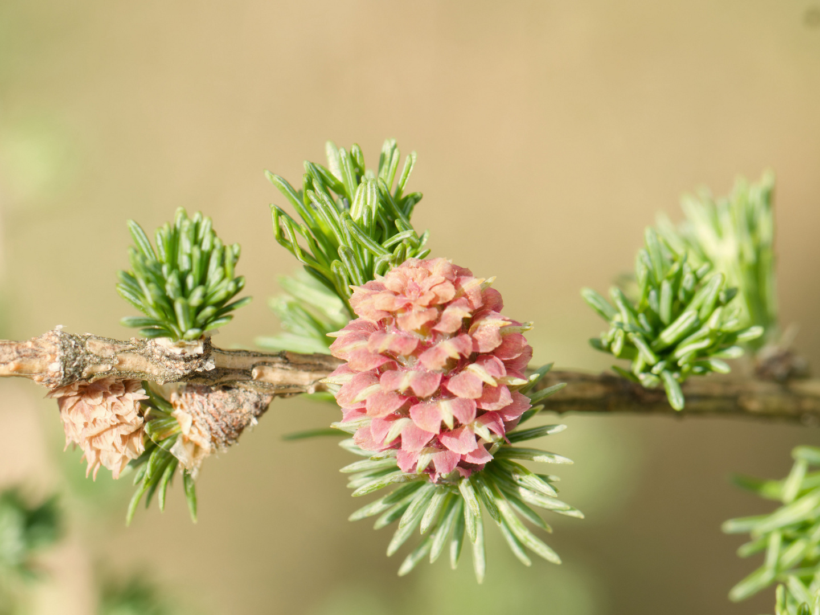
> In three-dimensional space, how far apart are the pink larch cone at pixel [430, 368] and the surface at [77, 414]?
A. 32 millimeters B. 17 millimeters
A.
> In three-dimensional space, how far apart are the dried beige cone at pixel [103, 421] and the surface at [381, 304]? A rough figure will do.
27 millimeters
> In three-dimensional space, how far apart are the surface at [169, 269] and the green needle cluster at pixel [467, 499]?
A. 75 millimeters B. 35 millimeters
B.
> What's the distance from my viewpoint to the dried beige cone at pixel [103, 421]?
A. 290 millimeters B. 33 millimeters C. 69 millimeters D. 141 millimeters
C.
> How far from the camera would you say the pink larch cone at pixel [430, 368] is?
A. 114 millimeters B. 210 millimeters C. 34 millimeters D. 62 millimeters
D.
